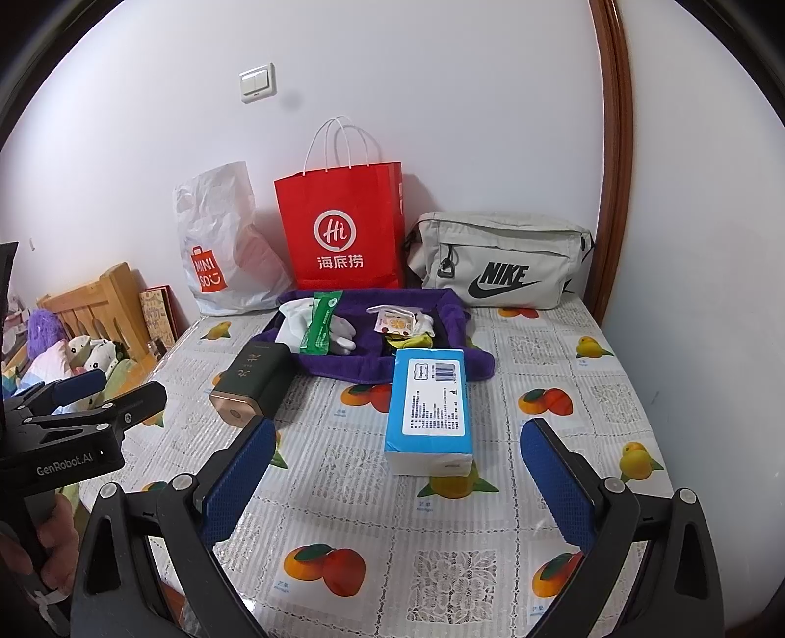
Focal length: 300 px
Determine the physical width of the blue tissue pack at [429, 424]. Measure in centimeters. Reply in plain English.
A gripper closing on the blue tissue pack at [429, 424] needs an opening of about 8.7 centimeters.
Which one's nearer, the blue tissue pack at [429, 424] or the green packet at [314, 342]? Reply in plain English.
Of the blue tissue pack at [429, 424] and the green packet at [314, 342], the one in front from the camera's view is the blue tissue pack.
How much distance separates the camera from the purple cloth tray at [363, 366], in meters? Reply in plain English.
From where the picture was taken, the purple cloth tray at [363, 366] is about 0.424 meters away.
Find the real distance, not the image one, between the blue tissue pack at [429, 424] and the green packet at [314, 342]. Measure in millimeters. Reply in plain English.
Taking depth into account, the blue tissue pack at [429, 424] and the green packet at [314, 342] are 232 millimeters apart.
